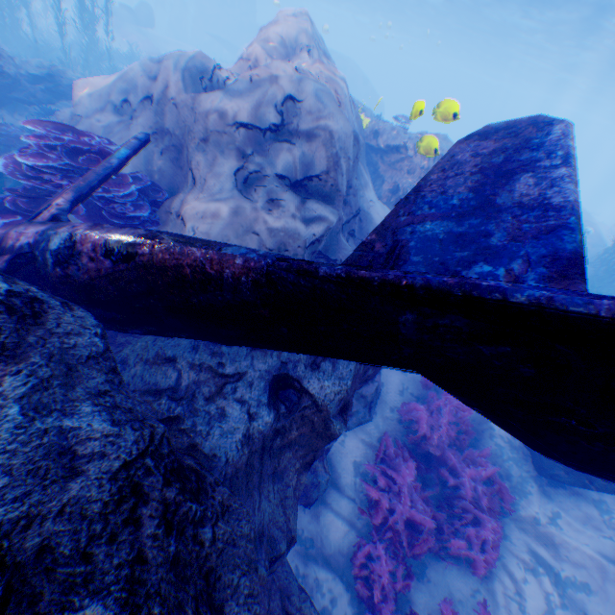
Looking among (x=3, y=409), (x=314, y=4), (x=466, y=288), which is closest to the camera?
(x=466, y=288)

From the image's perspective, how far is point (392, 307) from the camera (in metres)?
1.48

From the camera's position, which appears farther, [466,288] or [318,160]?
[318,160]

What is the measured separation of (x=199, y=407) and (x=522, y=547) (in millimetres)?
7170

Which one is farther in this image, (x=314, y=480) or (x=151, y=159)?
(x=151, y=159)

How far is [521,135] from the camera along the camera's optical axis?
2678 millimetres

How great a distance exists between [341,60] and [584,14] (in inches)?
944

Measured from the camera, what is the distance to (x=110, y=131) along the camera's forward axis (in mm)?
7078

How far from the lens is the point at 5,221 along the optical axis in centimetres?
467

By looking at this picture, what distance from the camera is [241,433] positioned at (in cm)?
319

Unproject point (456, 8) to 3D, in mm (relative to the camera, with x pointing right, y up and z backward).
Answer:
(14419, 28884, -29672)

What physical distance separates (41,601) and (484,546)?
23.0 feet

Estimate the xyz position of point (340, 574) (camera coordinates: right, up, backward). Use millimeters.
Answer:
(569, -4573, -5273)

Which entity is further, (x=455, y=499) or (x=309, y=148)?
(x=455, y=499)

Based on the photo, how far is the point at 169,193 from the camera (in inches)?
266

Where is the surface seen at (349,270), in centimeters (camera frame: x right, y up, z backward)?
(20, 18, -151)

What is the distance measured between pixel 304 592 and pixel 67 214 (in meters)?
5.48

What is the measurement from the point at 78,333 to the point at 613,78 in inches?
2018

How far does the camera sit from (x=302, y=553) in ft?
17.2

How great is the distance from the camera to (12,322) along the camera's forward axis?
2.12 meters

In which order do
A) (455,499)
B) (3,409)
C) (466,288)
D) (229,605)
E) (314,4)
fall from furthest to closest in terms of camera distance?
(314,4) > (455,499) > (229,605) > (3,409) > (466,288)

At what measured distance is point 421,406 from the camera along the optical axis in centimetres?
699

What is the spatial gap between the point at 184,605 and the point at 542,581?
732cm
